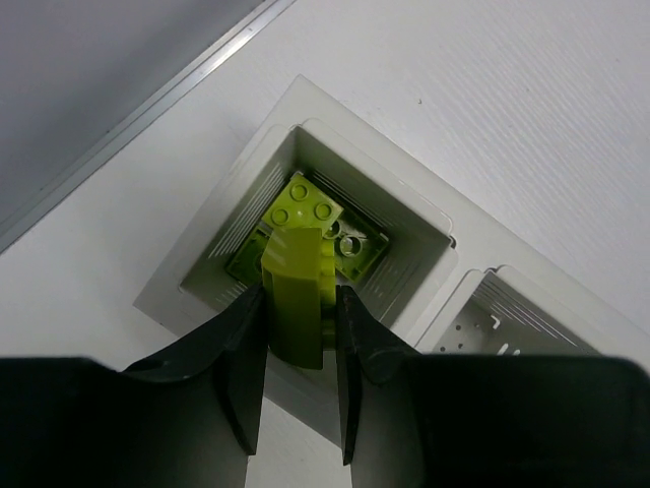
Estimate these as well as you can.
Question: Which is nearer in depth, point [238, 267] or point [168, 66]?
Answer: point [238, 267]

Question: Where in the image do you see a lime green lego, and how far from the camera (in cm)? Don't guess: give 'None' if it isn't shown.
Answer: [297, 296], 12.5 centimeters

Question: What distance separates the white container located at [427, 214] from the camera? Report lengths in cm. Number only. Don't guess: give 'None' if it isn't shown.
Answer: 15.0

